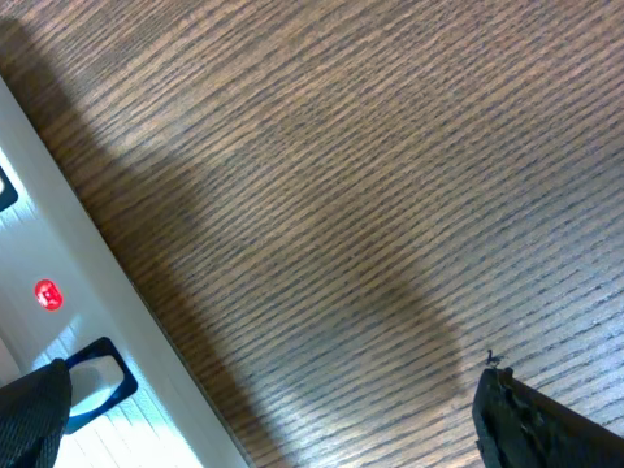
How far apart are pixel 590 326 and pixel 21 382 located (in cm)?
12.4

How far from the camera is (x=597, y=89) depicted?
9.9cm

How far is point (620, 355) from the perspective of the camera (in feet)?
0.344

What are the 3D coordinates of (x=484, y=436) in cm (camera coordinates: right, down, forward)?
(3.7, 4.4, 9.5)

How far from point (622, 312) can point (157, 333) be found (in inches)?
4.51

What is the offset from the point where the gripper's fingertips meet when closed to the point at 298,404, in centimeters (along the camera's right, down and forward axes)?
(0.5, 1.2, 2.1)

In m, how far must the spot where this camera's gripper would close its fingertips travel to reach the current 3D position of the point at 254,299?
0.026

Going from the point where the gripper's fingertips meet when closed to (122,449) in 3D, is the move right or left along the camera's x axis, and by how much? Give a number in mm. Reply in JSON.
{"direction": "left", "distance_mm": 37}

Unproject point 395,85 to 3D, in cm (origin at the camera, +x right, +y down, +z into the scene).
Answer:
(2.0, -3.6, 10.4)

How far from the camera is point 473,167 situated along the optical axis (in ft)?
0.342

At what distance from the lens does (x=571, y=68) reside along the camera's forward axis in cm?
10.0

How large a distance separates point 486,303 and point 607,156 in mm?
42

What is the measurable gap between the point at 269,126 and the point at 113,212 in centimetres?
5.0

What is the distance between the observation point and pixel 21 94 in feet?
0.372

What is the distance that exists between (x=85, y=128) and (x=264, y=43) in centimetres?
5.6

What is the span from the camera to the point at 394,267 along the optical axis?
10.9 centimetres

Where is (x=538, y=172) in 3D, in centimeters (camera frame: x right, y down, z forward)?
(5.2, -1.4, 10.3)

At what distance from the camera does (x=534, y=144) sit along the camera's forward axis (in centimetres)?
10.2

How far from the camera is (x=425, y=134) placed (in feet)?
0.343

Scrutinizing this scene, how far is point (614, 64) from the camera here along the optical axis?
0.099 metres

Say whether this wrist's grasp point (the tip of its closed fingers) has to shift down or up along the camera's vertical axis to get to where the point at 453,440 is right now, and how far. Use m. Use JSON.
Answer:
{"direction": "down", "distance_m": 0.018}
